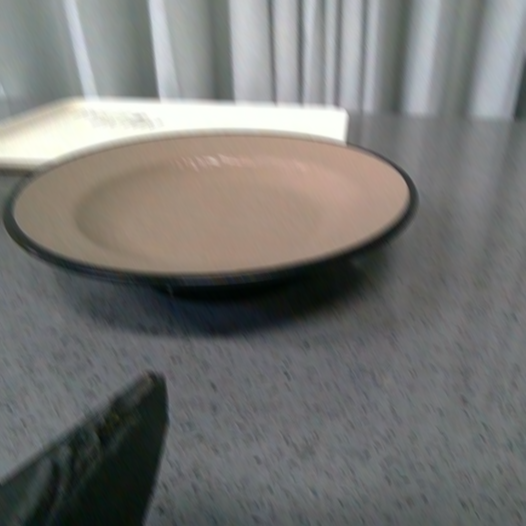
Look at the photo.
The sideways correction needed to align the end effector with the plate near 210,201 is 7.8 cm to the left.
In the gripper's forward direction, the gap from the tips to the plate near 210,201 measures 23.2 cm.
